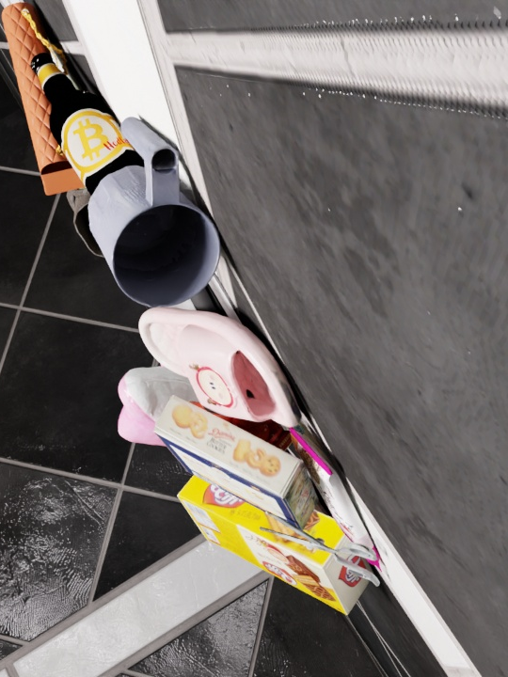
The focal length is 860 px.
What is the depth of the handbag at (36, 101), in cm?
92.4
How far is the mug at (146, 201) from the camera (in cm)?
66.8
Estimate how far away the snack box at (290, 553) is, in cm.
104.2
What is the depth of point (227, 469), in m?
0.83
